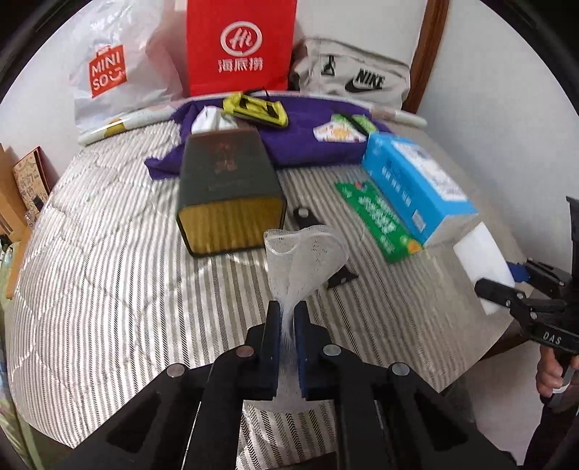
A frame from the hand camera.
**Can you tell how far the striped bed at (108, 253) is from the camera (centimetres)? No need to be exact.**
17 cm

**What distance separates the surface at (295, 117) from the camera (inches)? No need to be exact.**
14 in

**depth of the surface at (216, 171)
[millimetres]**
156 mm

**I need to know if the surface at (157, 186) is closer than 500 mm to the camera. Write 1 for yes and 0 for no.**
1

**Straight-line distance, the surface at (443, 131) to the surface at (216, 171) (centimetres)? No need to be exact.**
77 cm

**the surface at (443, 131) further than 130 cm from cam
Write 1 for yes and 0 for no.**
0

